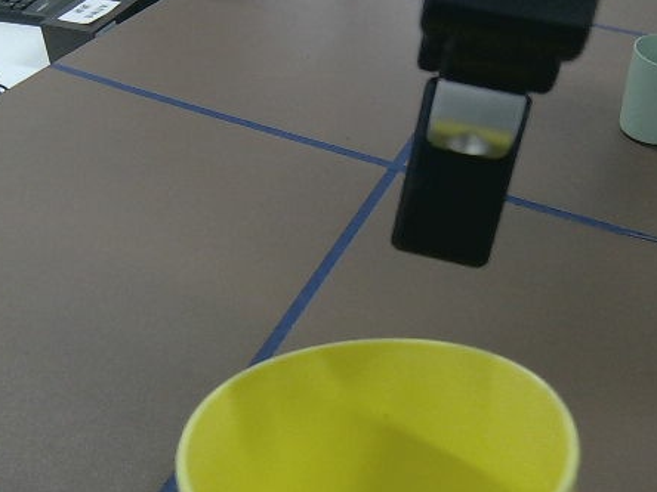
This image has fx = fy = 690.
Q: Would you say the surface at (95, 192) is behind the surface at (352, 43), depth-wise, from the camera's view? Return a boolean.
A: False
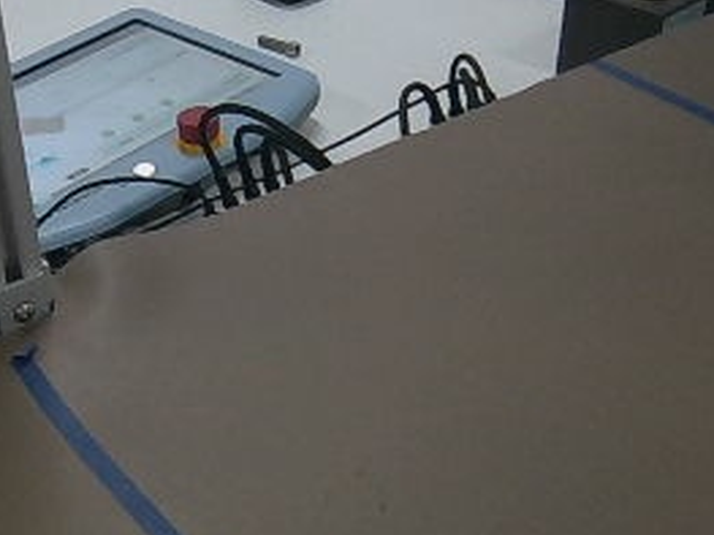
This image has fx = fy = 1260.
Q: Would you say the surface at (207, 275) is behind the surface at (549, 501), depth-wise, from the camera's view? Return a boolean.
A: True
